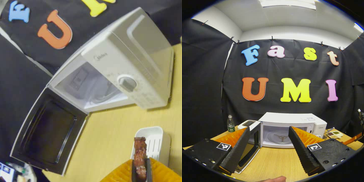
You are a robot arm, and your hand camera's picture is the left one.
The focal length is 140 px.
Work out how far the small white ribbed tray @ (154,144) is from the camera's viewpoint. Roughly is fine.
24 cm.
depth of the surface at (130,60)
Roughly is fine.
25 cm, roughly.
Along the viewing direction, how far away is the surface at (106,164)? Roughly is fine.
Depth: 35 cm.
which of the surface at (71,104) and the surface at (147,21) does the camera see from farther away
I'd go with the surface at (71,104).
